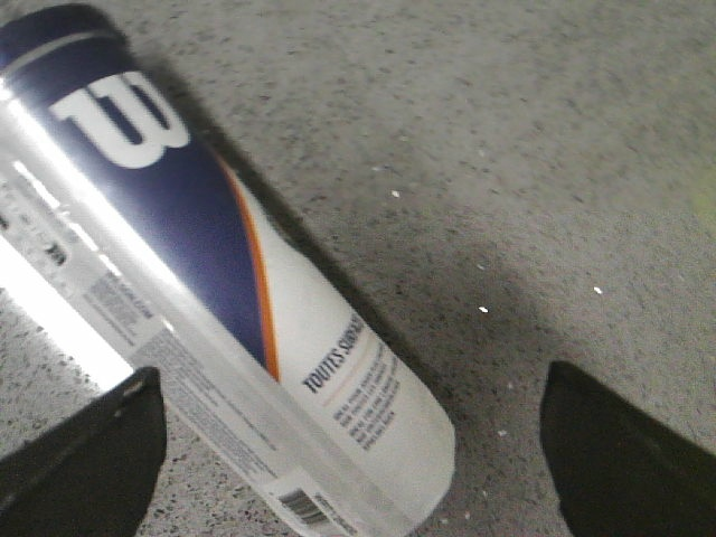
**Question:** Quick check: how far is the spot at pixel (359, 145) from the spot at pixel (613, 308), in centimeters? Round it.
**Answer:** 16 cm.

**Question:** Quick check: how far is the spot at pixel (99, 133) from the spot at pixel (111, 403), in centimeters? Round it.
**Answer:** 10 cm.

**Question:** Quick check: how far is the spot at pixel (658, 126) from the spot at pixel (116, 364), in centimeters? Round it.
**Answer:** 30 cm.

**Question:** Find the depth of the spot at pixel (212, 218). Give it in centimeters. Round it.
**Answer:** 18 cm.

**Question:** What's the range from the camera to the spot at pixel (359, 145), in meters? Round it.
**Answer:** 0.26 m.

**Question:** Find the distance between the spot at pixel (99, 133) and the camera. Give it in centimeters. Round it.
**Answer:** 17 cm.

